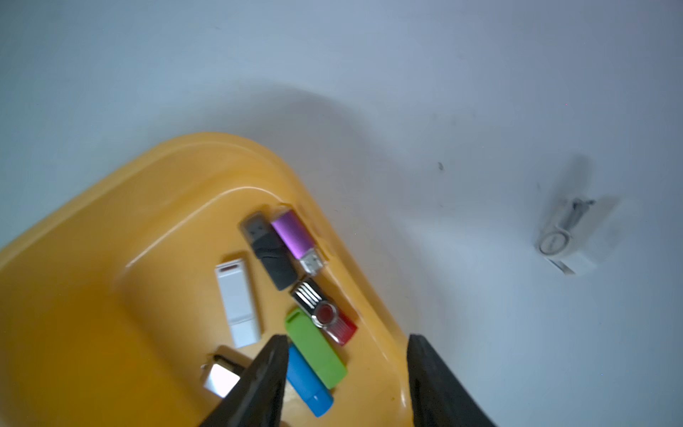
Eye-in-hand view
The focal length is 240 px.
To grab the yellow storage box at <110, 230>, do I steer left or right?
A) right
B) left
B) left
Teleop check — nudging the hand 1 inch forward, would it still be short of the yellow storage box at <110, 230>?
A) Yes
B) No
A) Yes
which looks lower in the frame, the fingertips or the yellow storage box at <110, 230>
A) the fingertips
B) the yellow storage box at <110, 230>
A) the fingertips
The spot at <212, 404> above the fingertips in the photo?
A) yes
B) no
B) no
